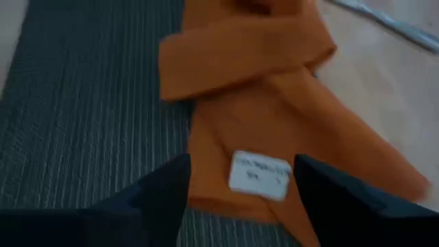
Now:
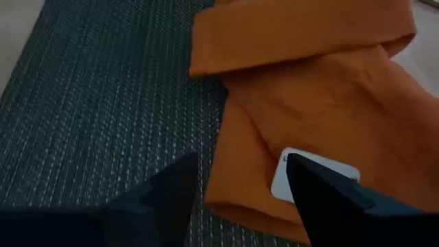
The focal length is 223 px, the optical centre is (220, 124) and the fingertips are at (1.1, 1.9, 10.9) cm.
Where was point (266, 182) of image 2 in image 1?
[224, 178]
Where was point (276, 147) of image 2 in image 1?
[231, 151]
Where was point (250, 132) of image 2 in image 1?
[212, 139]
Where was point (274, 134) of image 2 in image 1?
[230, 140]
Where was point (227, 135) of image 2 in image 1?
[195, 143]
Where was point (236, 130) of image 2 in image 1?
[202, 138]
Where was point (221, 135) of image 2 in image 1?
[191, 142]
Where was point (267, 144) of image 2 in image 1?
[225, 148]
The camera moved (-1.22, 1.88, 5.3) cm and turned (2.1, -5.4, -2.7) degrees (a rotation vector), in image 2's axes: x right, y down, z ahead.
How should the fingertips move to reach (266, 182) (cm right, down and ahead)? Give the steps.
Match in image 1: (224, 178)
Lens distortion: small
With the camera's turn undone = (224, 178) rotated by (-2.1, 5.4, 2.7) degrees = (242, 188)
Shift in x = 242 − 266 = -24 px
Pixels from centre = 242 − 220 = 22 px
Depth = (focal length × move right − pixels from centre × move ahead) ÷ shift = (223 × (-1.22) − 22 × 5.3) ÷ (-24) = (-272.06 − 116.6) ÷ (-24) = -388.66 ÷ (-24) = 16.2 cm
Right of the camera = (x − centre x) × depth ÷ focal length = (266 − 220) × 16.2 ÷ 223 = 3.3 cm
Down from the camera = (y − centre y) × depth ÷ focal length = (182 − 124) × 16.2 ÷ 223 = 4.2 cm
From the fingertips = (right, down, depth) − fingertips = (3.3, 4.2, 16.2) − (1.1, 1.9, 10.9) = (2.2, 2.3, 5.3) cm
Would the fingertips close on that exact spot? no
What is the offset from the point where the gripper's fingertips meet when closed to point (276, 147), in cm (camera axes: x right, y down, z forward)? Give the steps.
Match in image 1: (231, 151)
Lens distortion: small
With the camera's turn undone = (231, 151) rotated by (-2.1, 5.4, 2.7) degrees = (251, 161)
Shift in x = 251 − 276 = -25 px
Pixels from centre = 251 − 220 = 31 px
Depth = (focal length × move right − pixels from centre × move ahead) ÷ shift = (223 × (-1.22) − 31 × 5.3) ÷ (-25) = (-272.06 − 164.3) ÷ (-25) = -436.36 ÷ (-25) = 17.5 cm
Right of the camera = (x − centre x) × depth ÷ focal length = (276 − 220) × 17.5 ÷ 223 = 4.4 cm
Down from the camera = (y − centre y) × depth ÷ focal length = (147 − 124) × 17.5 ÷ 223 = 1.8 cm
From the fingertips = (right, down, depth) − fingertips = (4.4, 1.8, 17.5) − (1.1, 1.9, 10.9) = (3.3, -0.1, 6.6) cm
Would the fingertips close on that exact spot? no
